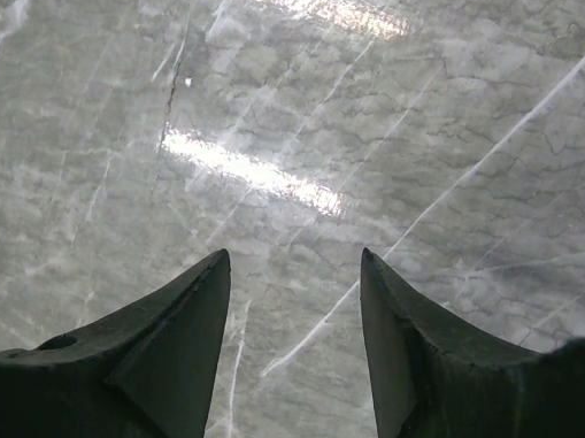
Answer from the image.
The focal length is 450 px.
Is the spot at pixel column 502, row 36 farther from the camera than the spot at pixel column 422, row 281, or is it the other way around?
=> the spot at pixel column 422, row 281
Checking: how far is the spot at pixel column 114, row 171 from my camera right now? Use millimeters.
=> 274 mm
Is the distance from the camera to the spot at pixel column 181, row 161 smaller than the distance from the camera to the spot at pixel column 563, row 297?
=> no
Let me know the depth of the spot at pixel column 428, row 254. Use millimeters.
=> 220 mm
Depth reading at the spot at pixel column 329, row 170? Use millimeters.
=> 227 mm
